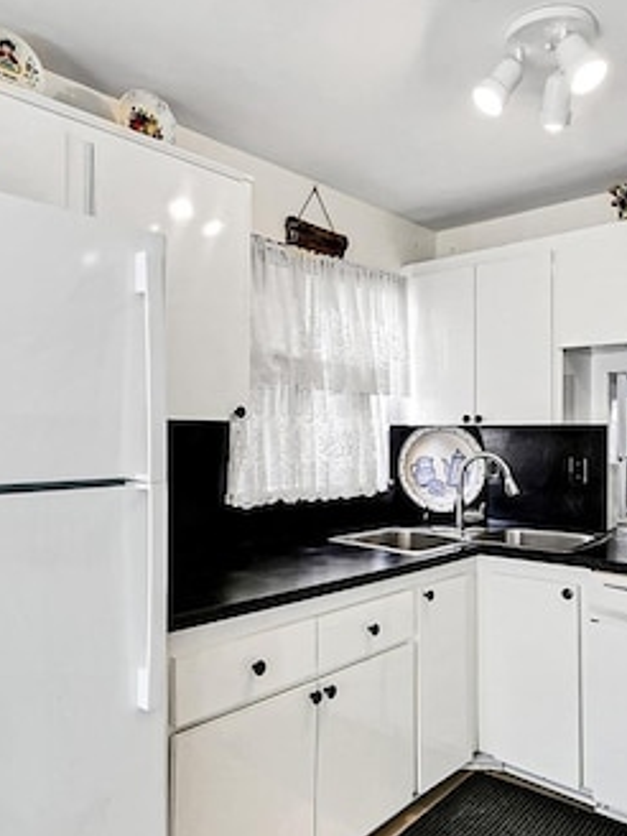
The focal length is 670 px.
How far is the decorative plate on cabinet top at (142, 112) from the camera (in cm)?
194.2
